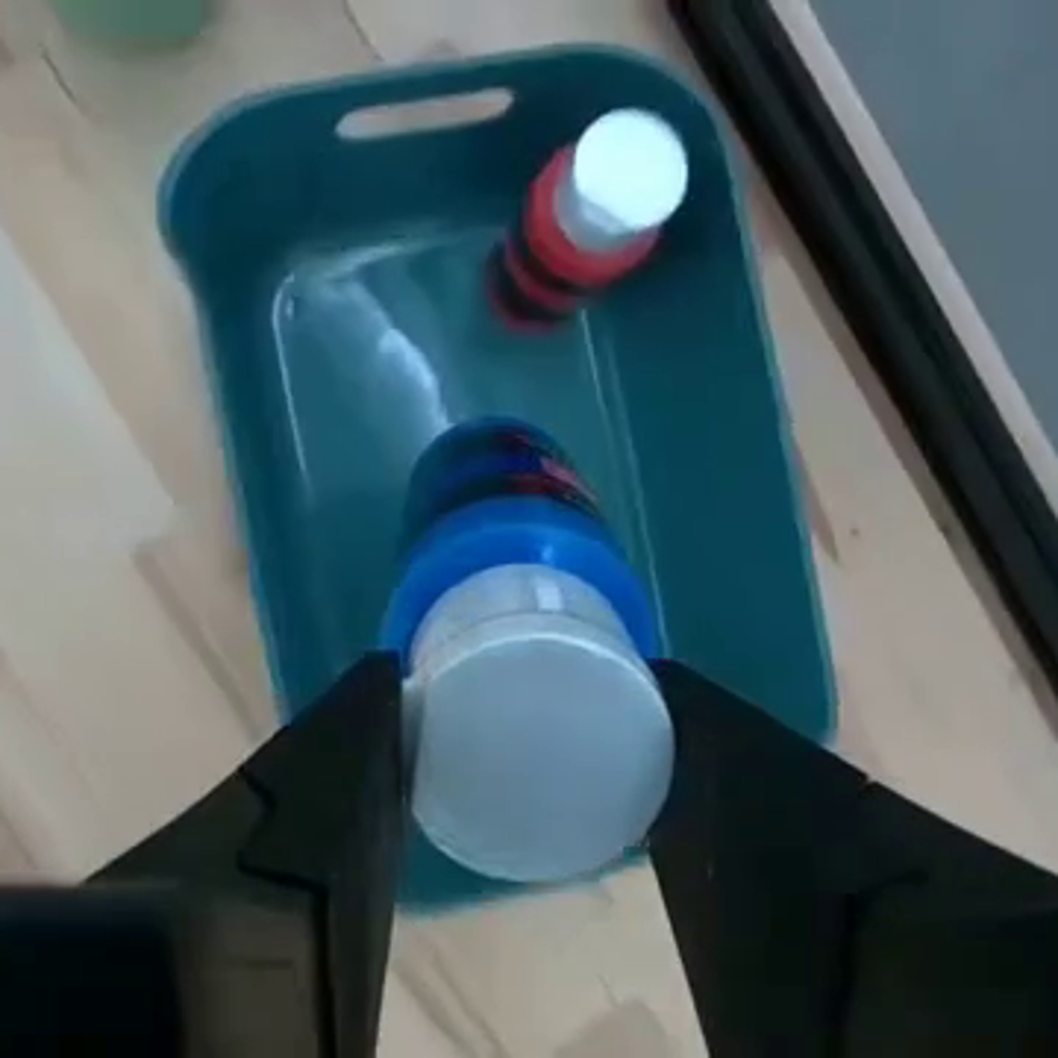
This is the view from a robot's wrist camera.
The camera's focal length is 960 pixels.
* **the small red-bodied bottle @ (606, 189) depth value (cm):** 21.7
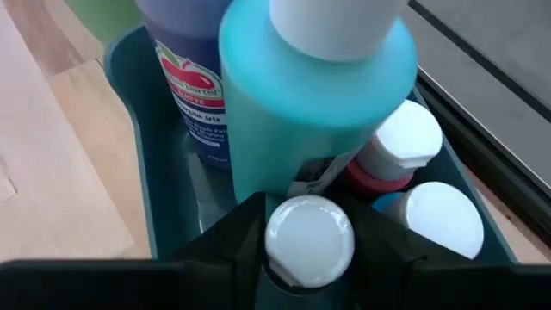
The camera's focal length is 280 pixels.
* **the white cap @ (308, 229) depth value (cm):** 8.3
